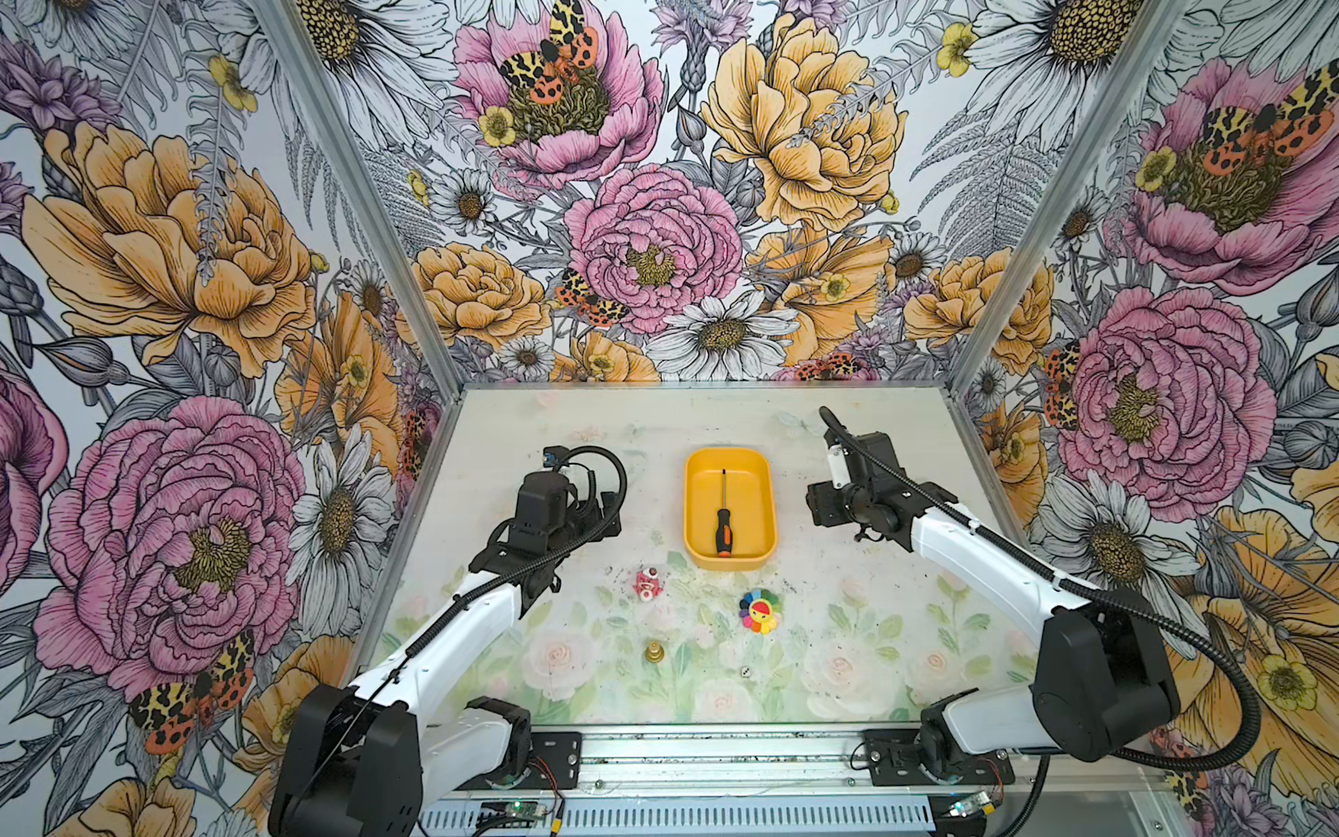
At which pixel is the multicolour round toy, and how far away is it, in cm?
(760, 609), 88.0 cm
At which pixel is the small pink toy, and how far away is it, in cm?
(648, 586), 88.0 cm
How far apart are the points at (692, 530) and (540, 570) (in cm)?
41.1
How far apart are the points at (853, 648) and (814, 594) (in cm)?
10.3
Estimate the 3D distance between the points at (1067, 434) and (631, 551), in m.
0.801
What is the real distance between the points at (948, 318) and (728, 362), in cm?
48.5
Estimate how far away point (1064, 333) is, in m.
0.939
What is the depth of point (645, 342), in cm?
119.0
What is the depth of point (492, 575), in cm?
58.8
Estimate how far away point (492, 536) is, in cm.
65.8
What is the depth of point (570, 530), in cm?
73.1
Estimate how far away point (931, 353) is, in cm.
122.0
